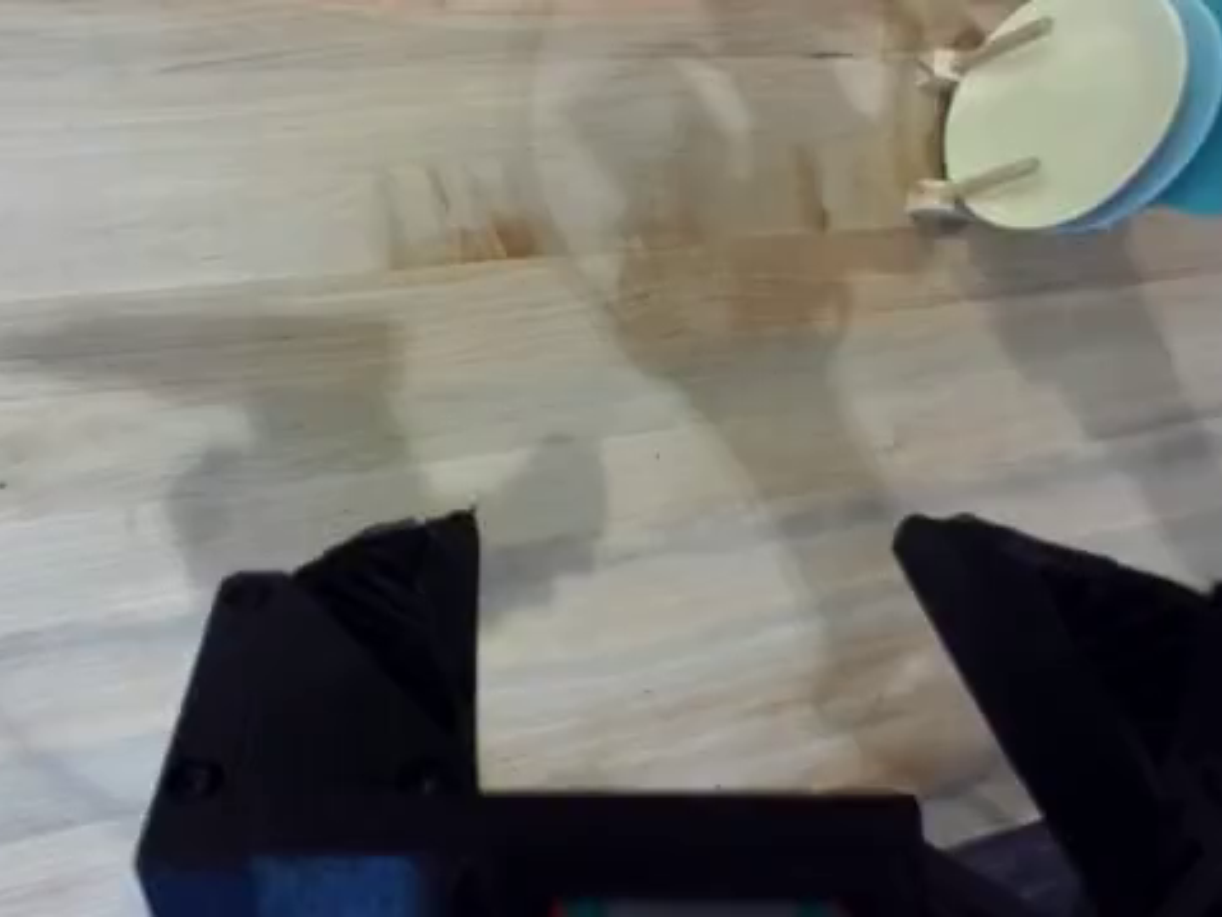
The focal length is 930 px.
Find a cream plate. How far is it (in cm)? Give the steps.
Pixel: (1073, 100)
Opposite edges: (948, 114), (1174, 114)
Size in the image = 1174 - 948 = 226 px
Physical size ~ 10.9 cm
Depth = focal length * physical size / size in the image = 930 * 10.9 / 226 = 44.9 cm
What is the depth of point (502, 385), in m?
0.45
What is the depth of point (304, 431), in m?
0.42
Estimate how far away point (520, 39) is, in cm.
44.0
